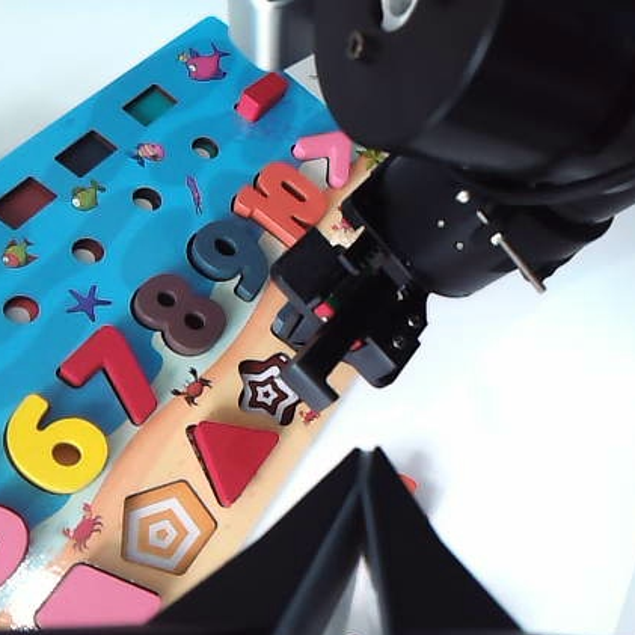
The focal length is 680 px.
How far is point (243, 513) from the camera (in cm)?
33.3
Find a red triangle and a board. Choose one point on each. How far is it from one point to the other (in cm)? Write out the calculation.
Red triangle: at (231, 451), depth ≈ 33.5 cm
Board: at (110, 429), depth ≈ 32.3 cm
Difference in the image plane ≈ 5.5 cm
Depth difference = 33.5 − 32.3 = 1.2 cm
Straight-line distance = √(difference in the image plane² + depth difference²) = √(5.5² + 1.2²) = 5.6 cm
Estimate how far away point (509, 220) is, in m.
0.186
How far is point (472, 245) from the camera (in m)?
0.200
